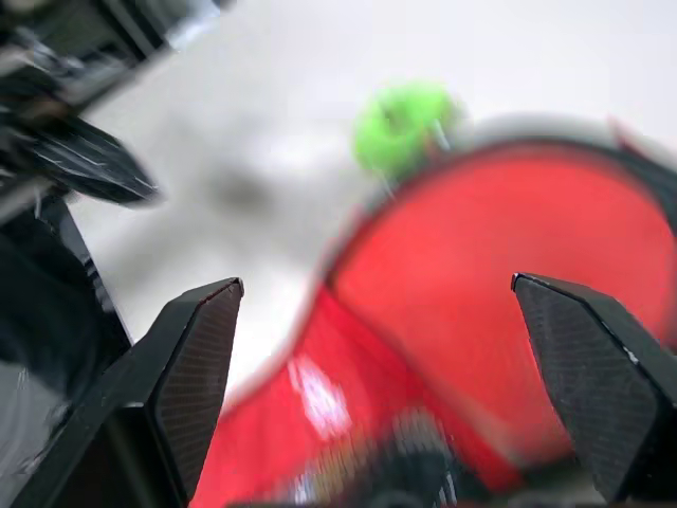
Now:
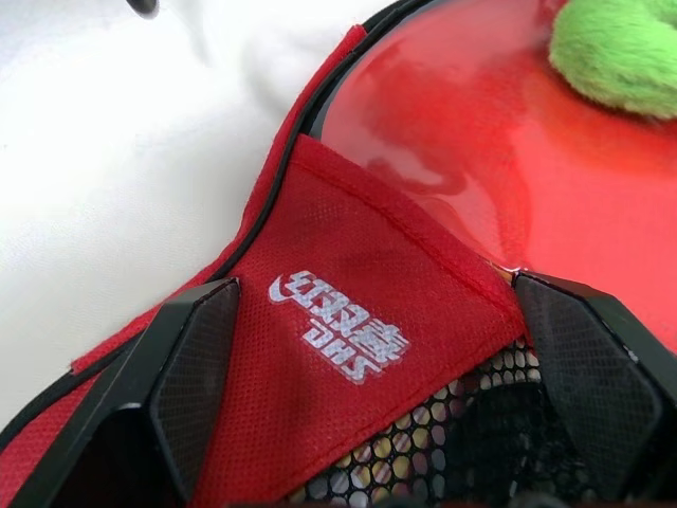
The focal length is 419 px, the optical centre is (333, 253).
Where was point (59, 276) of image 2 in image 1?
hidden
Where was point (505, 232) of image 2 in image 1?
[401, 316]
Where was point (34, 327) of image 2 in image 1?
hidden
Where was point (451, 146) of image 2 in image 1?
[382, 265]
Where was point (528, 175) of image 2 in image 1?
[421, 280]
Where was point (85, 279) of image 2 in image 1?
hidden
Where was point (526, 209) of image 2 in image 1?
[415, 301]
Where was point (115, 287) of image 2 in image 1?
hidden
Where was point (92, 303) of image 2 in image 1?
hidden
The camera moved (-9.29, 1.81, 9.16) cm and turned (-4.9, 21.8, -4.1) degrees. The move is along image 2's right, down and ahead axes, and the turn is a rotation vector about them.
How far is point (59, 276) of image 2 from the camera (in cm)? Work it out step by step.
Same point in image 1: hidden, so can't triangulate
Estimated depth ≈ 12.0 cm
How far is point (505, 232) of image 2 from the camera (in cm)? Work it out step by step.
Same point in image 1: (401, 316)
Lens distortion: small
With the camera's turn undone = (401, 316) rotated by (4.9, -21.8, 4.1) degrees = (236, 279)
Disparity in x = 236 - 505 = -269 px
Pixels from centre = 236 - 333 = -97 px
Depth = (focal length · move right - pixels from centre · move ahead) / disparity = (419 · (-9.29) - (-97) · 9.16) / (-269) = (-3892.51 - (-888.52)) / (-269) = -3003.99 / (-269) = 11.2 cm
